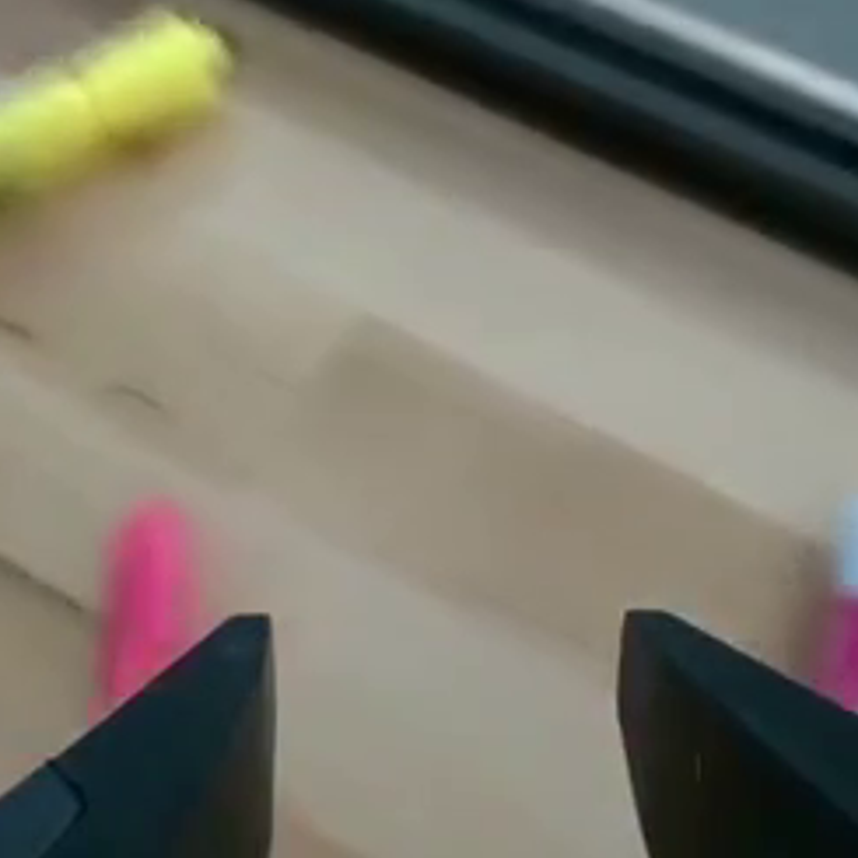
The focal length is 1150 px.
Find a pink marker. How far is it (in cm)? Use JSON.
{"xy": [145, 600], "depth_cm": 19.8}
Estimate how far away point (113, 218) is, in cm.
23.0
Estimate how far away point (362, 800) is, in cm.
19.1
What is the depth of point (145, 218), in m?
0.230
